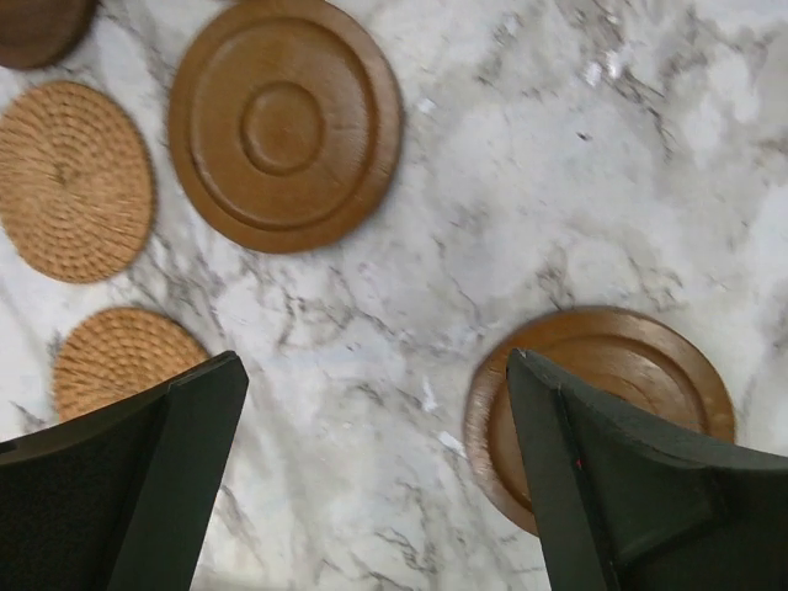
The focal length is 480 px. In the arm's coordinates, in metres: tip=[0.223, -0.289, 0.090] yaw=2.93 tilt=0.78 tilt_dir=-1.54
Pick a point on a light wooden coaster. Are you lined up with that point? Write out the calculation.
Light wooden coaster: pixel (121, 351)
Going straight down, the gripper lands at: (419, 322)
Offset right in the picture ≈ -0.158 m
Offset up in the picture ≈ -0.020 m
Picture right, in the arm's axes = (cos(yaw), sin(yaw)) = (cos(2.93), sin(2.93)) = (-0.978, 0.210)
Picture up, in the arm's axes = (-sin(yaw), cos(yaw)) = (-0.210, -0.978)
Move = offset right × picture right + offset up × picture up = -0.158 × (-0.978, 0.210) + (-0.020) × (-0.210, -0.978) = (0.159, -0.014) m
Target = tip + move = (0.223, -0.289) + (0.159, -0.014) = (0.382, -0.303) m
Length of the move = √(0.159² + (-0.014)²) = 0.160 m
Lined up (within 0.02 m)? 0.160 ≥ 0.02, so no
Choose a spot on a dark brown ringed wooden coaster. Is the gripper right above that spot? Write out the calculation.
Dark brown ringed wooden coaster: pixel (40, 30)
Going straight down, the gripper lands at: (419, 322)
Offset right in the picture ≈ -0.181 m
Offset up in the picture ≈ 0.138 m
Picture right, in the arm's axes = (cos(yaw), sin(yaw)) = (cos(2.93), sin(2.93)) = (-0.978, 0.210)
Picture up, in the arm's axes = (-sin(yaw), cos(yaw)) = (-0.210, -0.978)
Move = offset right × picture right + offset up × picture up = -0.181 × (-0.978, 0.210) + 0.138 × (-0.210, -0.978) = (0.148, -0.173) m
Target = tip + move = (0.223, -0.289) + (0.148, -0.173) = (0.371, -0.462) m
Length of the move = √(0.148² + (-0.173)²) = 0.228 m
Lined up (within 0.02 m)? 0.228 ≥ 0.02, so no
